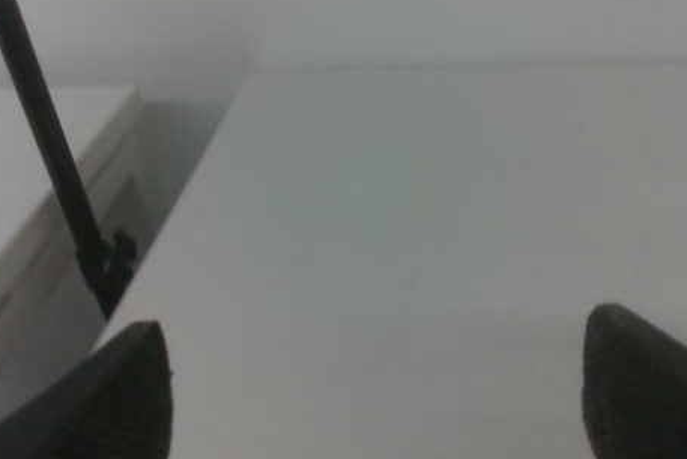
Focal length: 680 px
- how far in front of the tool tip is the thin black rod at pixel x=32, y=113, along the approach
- 34.6 cm
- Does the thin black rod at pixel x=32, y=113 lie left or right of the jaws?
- Left
